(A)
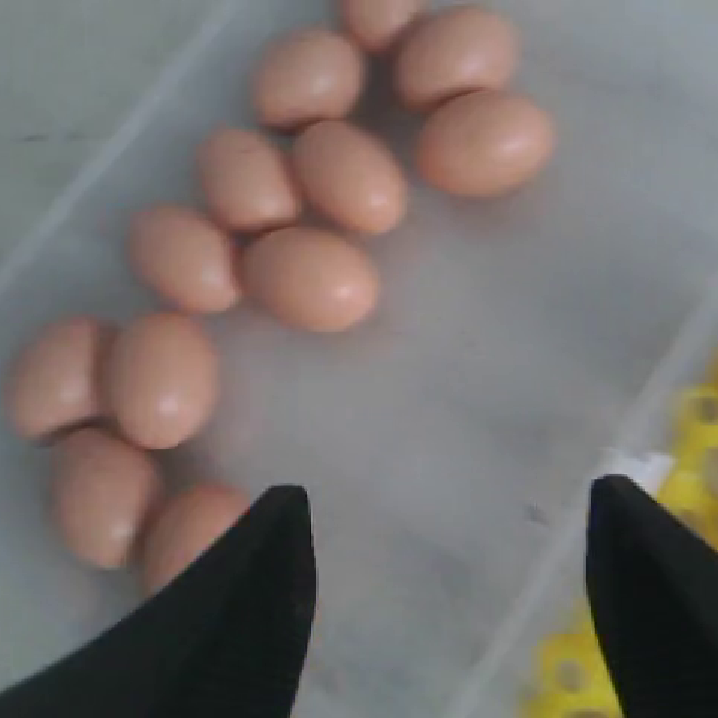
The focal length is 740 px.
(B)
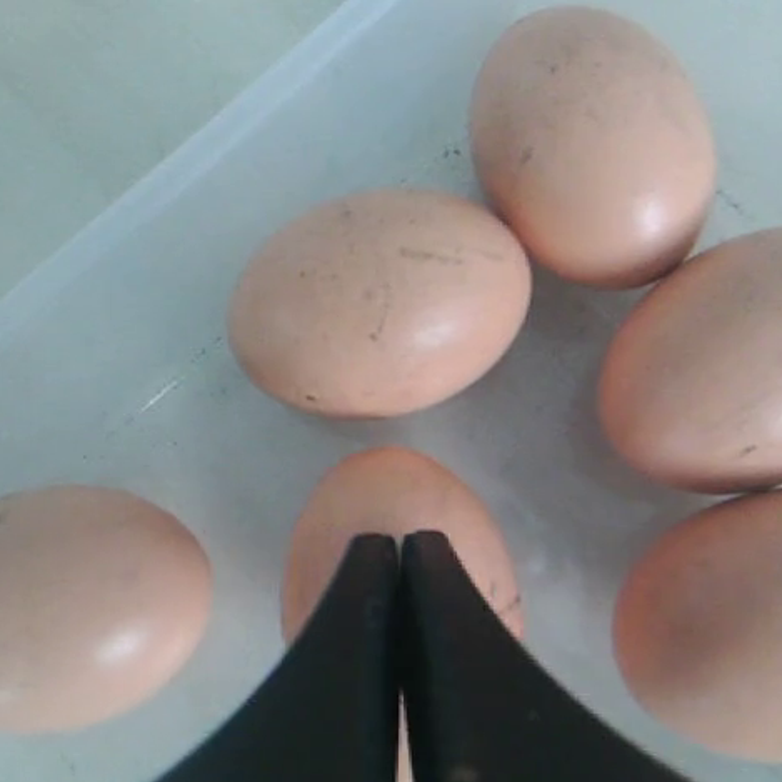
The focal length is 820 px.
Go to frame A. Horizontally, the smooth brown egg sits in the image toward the left.
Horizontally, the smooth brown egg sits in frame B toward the right.
